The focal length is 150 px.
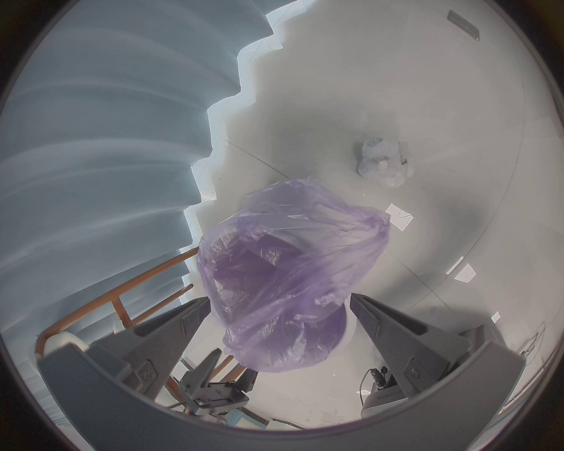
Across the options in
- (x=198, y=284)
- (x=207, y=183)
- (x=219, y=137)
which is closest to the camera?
(x=219, y=137)

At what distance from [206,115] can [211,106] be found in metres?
0.080

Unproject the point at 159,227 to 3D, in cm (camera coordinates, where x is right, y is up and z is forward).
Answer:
(-43.3, -0.5, 44.8)

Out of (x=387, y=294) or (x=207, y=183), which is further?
(x=207, y=183)

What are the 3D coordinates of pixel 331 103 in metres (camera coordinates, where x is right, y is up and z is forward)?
(0.112, 0.273, 0.268)

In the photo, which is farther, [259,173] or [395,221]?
[259,173]

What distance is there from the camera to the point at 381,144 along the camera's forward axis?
0.642ft

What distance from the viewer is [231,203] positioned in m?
0.460

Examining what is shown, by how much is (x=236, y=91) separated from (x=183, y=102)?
0.144 m

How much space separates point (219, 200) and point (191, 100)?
31.5 centimetres

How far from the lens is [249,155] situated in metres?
0.389

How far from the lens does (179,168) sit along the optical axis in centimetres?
40.6

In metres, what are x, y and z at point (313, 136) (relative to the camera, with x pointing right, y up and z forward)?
(0.074, 0.203, 0.309)

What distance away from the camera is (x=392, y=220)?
0.281 meters

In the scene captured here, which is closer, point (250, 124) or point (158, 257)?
point (250, 124)

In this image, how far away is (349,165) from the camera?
0.966ft

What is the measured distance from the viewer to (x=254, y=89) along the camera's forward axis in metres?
0.326

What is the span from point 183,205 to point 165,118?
0.251 meters

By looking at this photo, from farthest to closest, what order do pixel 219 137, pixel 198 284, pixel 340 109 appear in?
1. pixel 198 284
2. pixel 219 137
3. pixel 340 109

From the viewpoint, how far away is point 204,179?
0.488 m

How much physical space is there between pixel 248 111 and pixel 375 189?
1.260 feet

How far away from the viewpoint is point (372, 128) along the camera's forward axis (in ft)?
0.823

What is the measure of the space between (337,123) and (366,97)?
90mm
